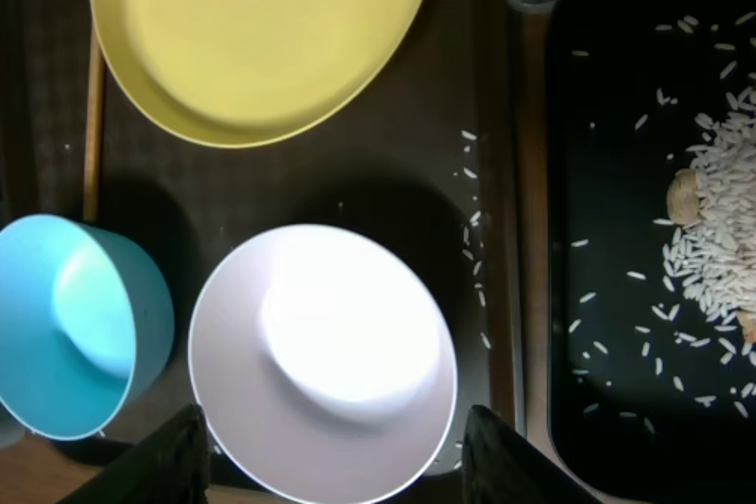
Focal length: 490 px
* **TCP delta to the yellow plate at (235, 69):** Left 5 centimetres, up 6 centimetres, forward 20 centimetres.
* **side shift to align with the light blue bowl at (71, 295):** Left 16 centimetres.
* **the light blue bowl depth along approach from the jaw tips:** 20 centimetres.
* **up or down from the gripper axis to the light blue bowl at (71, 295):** Down.
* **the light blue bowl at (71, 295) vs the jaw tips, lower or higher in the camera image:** Higher.
